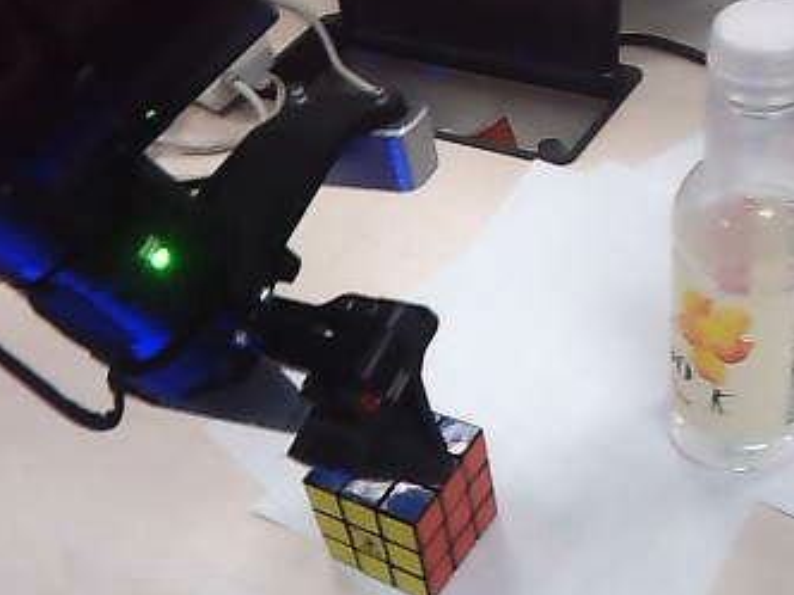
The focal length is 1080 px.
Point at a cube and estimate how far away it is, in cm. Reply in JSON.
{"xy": [395, 529], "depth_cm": 44.2}
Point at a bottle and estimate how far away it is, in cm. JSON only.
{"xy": [761, 206], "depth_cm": 39.7}
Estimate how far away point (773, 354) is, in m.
0.437
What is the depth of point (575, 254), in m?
0.612
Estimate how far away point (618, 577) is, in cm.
46.8
